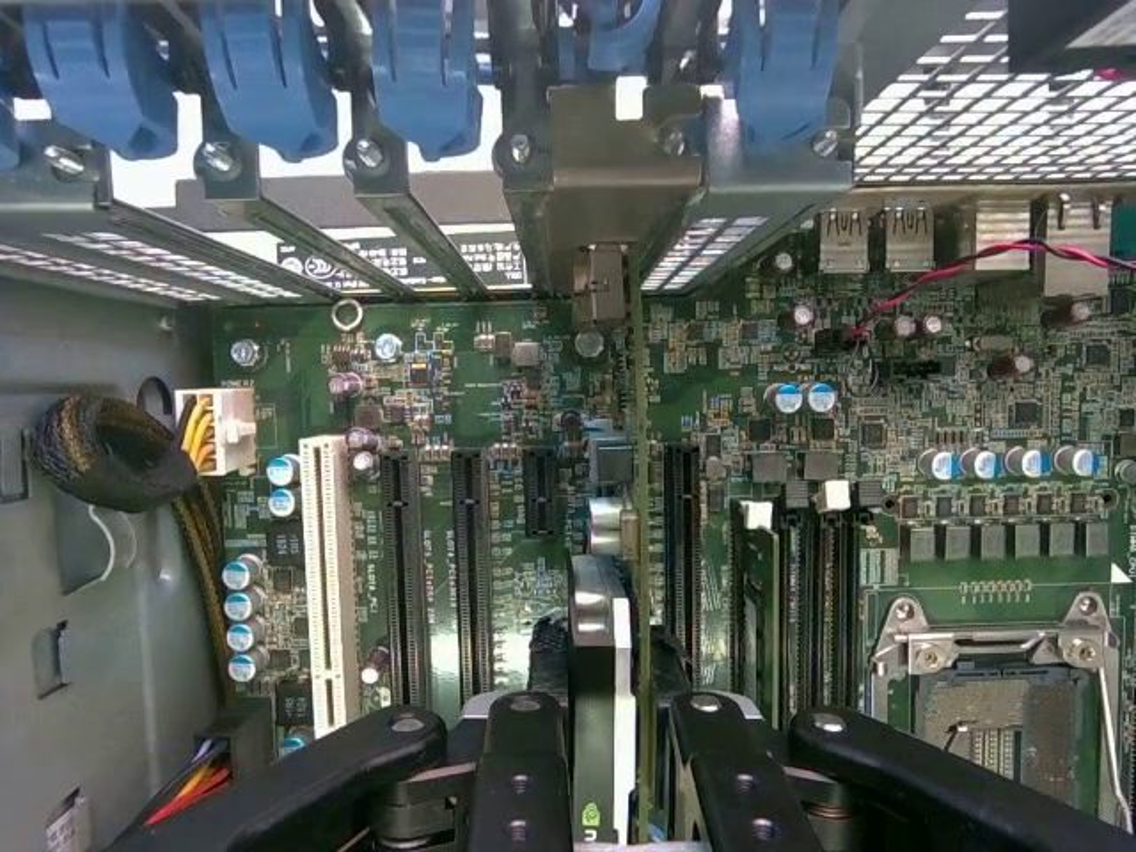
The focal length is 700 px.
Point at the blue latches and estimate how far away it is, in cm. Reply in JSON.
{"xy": [426, 63], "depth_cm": 7.7}
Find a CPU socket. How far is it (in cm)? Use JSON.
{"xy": [994, 710], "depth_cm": 20.8}
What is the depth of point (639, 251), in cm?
13.1
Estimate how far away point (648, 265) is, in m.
0.15
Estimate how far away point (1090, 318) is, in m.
0.20
